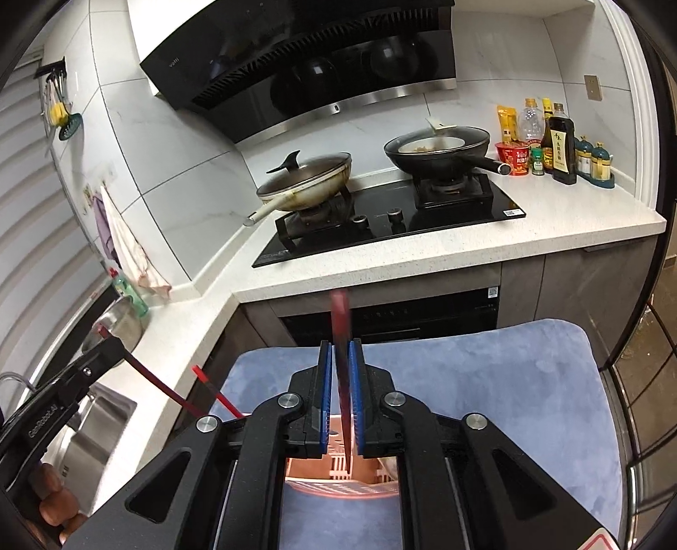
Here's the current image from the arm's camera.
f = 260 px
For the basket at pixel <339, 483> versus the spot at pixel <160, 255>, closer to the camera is the basket at pixel <339, 483>.
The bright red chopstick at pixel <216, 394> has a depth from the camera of 231 mm.
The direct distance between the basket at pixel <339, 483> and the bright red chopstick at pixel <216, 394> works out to 151 mm.
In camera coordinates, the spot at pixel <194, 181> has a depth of 746 mm.
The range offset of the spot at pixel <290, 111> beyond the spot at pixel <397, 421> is 749 mm.
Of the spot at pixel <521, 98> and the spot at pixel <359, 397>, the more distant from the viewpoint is the spot at pixel <521, 98>.
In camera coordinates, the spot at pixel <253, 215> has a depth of 530 mm.
